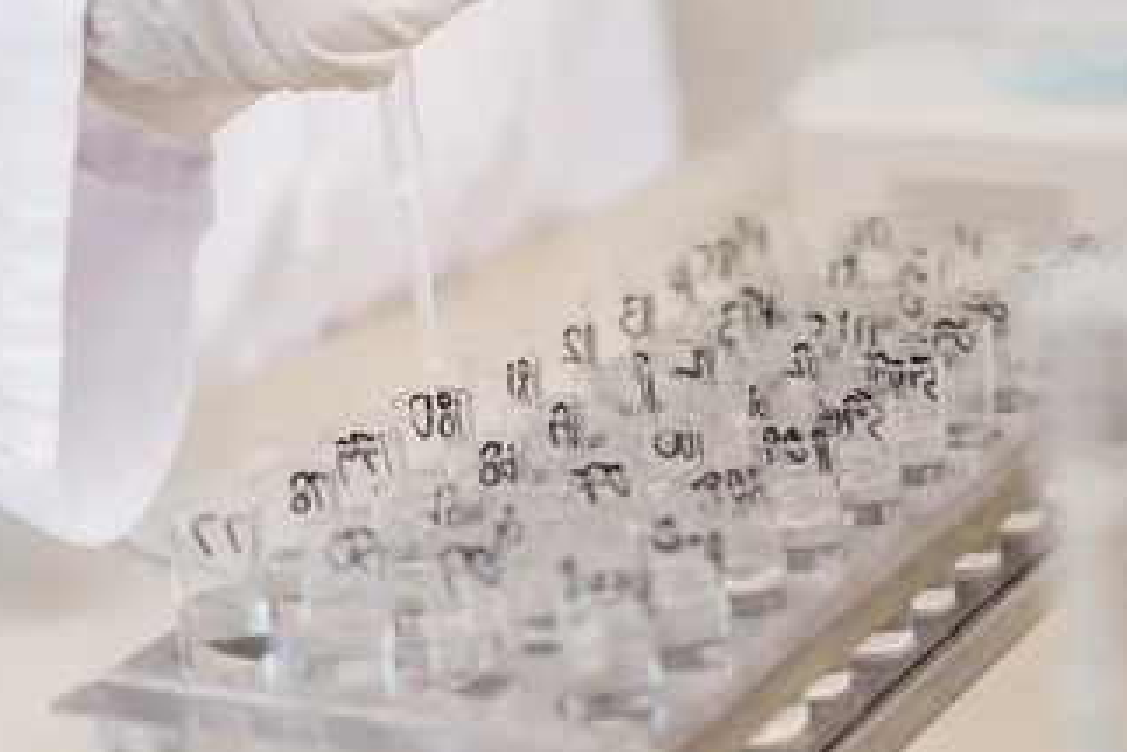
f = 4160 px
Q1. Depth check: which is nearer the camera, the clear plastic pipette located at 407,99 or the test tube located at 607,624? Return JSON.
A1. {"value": "test tube"}

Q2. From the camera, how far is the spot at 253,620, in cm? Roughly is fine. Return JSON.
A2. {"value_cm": 70}

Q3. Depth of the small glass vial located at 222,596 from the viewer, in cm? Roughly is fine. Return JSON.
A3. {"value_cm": 70}

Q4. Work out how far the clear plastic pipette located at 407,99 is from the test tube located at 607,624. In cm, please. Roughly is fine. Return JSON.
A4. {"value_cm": 21}

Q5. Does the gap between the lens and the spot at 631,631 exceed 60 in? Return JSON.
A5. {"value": false}

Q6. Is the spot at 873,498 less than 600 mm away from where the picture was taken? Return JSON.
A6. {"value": false}

